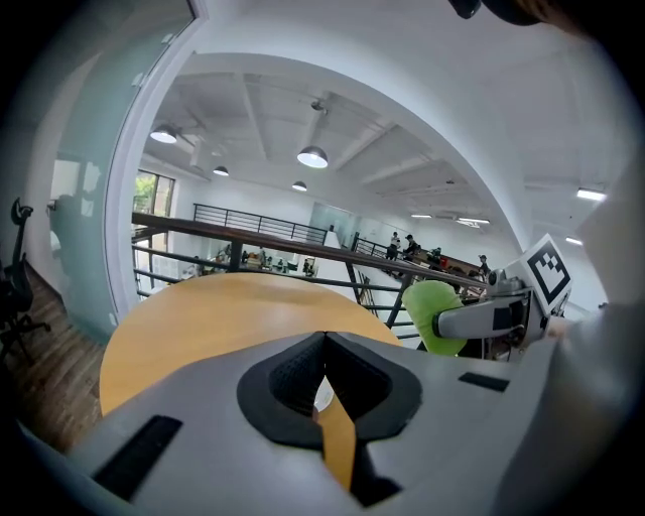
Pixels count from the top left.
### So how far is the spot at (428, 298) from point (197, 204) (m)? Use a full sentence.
The straight-line distance between the spot at (428, 298) and point (197, 204) is 8.12 m.

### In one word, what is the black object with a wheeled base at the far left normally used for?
Sitting

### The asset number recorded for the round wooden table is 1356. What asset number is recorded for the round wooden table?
The asset number recorded for the round wooden table is 1356.

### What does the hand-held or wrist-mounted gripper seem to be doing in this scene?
Being held over a table

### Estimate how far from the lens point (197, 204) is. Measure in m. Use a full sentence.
From the look of it, point (197, 204) is 5.39 m from the camera.

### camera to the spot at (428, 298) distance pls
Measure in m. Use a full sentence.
The depth of the spot at (428, 298) is 0.14 m.

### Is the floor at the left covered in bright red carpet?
No, the floor at the left looks like brown wood.

